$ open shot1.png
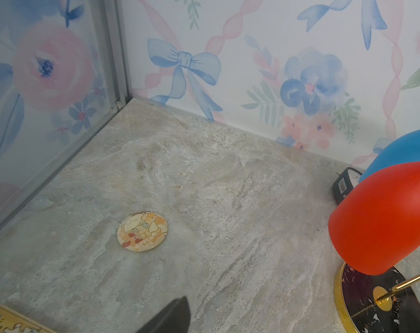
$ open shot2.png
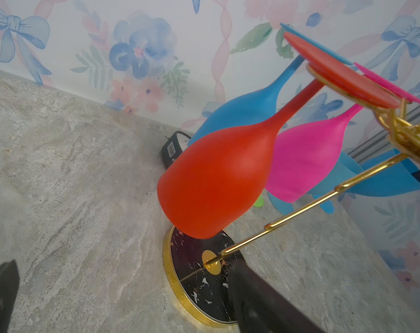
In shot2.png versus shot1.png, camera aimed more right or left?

right

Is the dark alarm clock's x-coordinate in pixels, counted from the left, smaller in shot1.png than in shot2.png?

no

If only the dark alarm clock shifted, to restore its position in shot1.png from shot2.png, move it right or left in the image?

right

